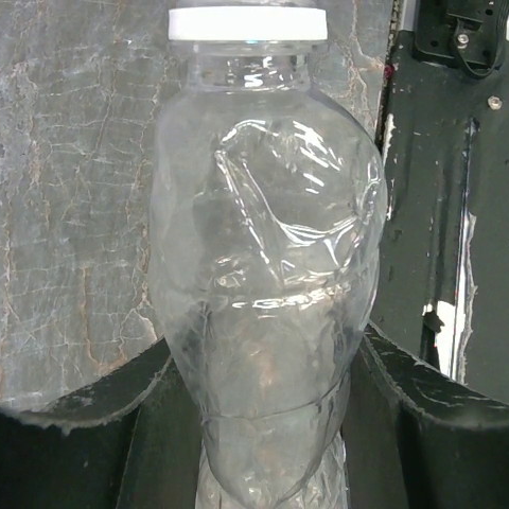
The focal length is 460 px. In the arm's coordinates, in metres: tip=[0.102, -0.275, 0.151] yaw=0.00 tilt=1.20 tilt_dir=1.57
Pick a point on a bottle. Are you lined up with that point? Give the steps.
Bottle: at (269, 196)
Going straight down, the gripper lands at: (275, 313)
Offset right in the picture ≈ -0.001 m
Offset up in the picture ≈ 0.005 m
Picture right, in the arm's axes = (cos(yaw), sin(yaw)) = (cos(0.00), sin(0.00)) = (1.000, 0.000)
Picture up, in the arm's axes = (-sin(yaw), cos(yaw)) = (0.000, 1.000)
Move = offset right × picture right + offset up × picture up = -0.001 × (1.000, 0.000) + 0.005 × (0.000, 1.000) = (-0.001, 0.005) m
Target = tip + move = (0.102, -0.275) + (-0.001, 0.005) = (0.101, -0.270) m
Distance to move = √((-0.001)² + 0.005²) = 0.005 m
Lined up (within 0.02 m)? 0.005 < 0.02, so yes
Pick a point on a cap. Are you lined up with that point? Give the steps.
Cap: at (232, 23)
Going straight down, the gripper lands at: (275, 313)
Offset right in the picture ≈ -0.008 m
Offset up in the picture ≈ 0.031 m
Picture right, in the arm's axes = (cos(yaw), sin(yaw)) = (cos(0.00), sin(0.00)) = (1.000, 0.000)
Picture up, in the arm's axes = (-sin(yaw), cos(yaw)) = (0.000, 1.000)
Move = offset right × picture right + offset up × picture up = -0.008 × (1.000, 0.000) + 0.031 × (0.000, 1.000) = (-0.008, 0.031) m
Target = tip + move = (0.102, -0.275) + (-0.008, 0.031) = (0.094, -0.244) m
Distance to move = √((-0.008)² + 0.031²) = 0.032 m
Lined up (within 0.02 m)? 0.032 ≥ 0.02, so no
